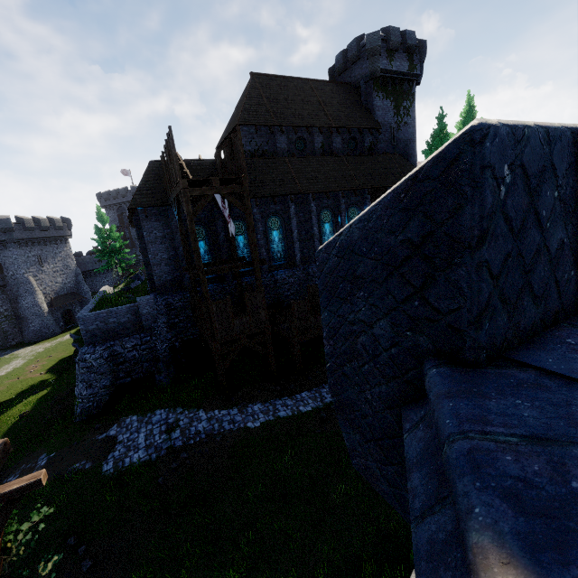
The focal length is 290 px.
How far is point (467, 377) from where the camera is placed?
1214mm

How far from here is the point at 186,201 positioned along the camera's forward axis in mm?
13398

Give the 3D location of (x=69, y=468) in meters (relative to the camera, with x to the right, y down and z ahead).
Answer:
(-9.44, 7.70, 12.41)

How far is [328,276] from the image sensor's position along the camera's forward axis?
2.10m

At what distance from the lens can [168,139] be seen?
44.1ft

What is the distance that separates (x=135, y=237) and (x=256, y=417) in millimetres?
64521

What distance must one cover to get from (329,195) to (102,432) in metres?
22.0

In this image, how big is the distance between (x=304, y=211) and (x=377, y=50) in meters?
18.3

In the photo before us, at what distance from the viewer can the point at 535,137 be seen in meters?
1.19

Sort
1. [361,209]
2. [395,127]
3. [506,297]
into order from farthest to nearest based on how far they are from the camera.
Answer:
[395,127] → [361,209] → [506,297]

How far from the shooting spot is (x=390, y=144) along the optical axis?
102 ft

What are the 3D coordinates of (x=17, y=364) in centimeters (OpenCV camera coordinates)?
(-3111, 864, 3312)

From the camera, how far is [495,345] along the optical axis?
1.28 m

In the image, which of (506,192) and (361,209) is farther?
(361,209)

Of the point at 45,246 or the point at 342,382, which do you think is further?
the point at 45,246

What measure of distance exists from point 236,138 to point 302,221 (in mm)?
10623

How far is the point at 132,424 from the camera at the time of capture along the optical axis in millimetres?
14320

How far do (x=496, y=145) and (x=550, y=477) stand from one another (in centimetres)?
108

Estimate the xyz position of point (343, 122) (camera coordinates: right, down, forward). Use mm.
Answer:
(5264, -16054, 27844)

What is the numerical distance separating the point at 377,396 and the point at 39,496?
16188 mm

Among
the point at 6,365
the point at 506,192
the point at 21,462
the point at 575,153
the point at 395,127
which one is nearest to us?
the point at 506,192

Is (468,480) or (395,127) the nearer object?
(468,480)

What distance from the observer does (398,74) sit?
29656 millimetres
